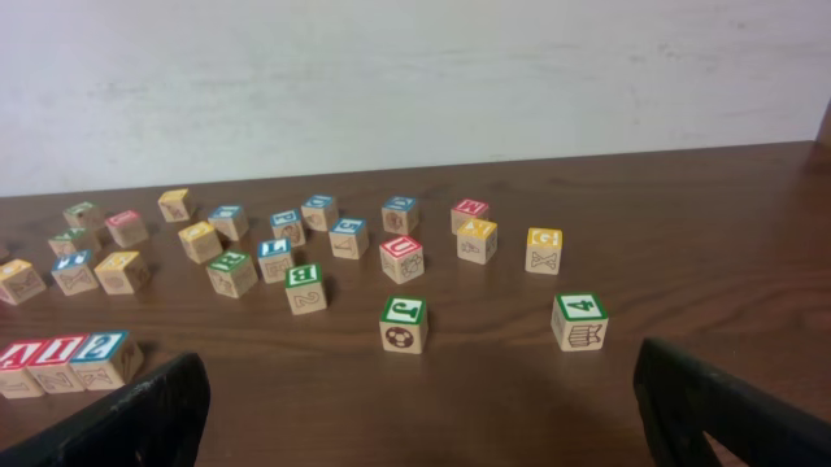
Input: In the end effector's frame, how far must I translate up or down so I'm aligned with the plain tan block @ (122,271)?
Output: Move the gripper 128 millimetres down.
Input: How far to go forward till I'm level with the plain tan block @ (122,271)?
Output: About 270 millimetres along the axis.
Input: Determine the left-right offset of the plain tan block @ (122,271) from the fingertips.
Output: 275 millimetres left, more or less.
